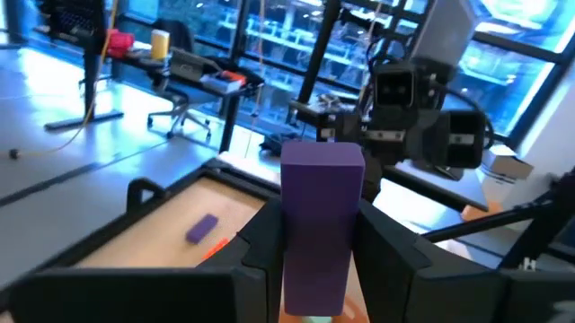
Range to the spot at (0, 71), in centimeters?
~316.7 cm
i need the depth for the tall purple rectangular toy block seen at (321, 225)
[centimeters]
~9.6 cm
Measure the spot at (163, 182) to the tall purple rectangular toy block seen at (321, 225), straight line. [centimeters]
~234.9 cm
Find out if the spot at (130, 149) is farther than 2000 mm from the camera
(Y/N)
Y
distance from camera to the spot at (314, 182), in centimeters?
~8.9 cm
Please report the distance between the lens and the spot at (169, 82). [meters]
~2.907 m
